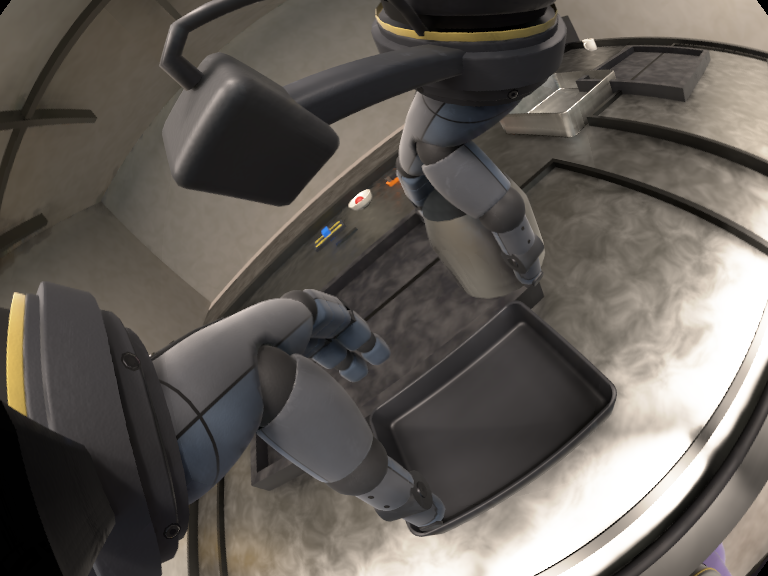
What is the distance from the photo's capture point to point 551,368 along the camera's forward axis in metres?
0.344

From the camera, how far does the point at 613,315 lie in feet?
1.069

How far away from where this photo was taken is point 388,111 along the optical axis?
6163mm

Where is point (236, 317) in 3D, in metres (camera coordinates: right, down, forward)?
(-0.043, 0.009, 0.075)

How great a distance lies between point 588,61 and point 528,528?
6.728 feet

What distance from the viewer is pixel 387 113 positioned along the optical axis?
6183 millimetres

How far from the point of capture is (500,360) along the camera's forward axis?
40.7 cm

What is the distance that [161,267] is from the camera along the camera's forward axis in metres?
5.940

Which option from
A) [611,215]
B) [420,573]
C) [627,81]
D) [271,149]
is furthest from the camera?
[627,81]

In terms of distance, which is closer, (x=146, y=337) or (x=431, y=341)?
(x=431, y=341)

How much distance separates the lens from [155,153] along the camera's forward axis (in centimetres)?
480.5

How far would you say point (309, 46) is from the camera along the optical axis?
15.758 ft

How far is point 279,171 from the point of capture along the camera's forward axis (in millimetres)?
40

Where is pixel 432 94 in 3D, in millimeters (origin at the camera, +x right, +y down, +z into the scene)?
(15, -62, 75)

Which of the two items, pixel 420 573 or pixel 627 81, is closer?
pixel 420 573

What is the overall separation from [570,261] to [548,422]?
0.939ft

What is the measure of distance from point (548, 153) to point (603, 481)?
0.832 meters

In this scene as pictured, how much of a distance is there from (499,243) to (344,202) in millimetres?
1421

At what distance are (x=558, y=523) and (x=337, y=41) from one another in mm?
7855

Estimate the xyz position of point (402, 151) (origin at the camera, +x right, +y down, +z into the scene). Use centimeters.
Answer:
(0.9, -7.0, 13.3)

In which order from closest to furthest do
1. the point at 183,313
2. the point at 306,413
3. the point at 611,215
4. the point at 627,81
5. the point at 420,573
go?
the point at 306,413, the point at 420,573, the point at 611,215, the point at 627,81, the point at 183,313

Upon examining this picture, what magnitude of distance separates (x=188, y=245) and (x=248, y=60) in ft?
16.057

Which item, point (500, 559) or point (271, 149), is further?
point (500, 559)
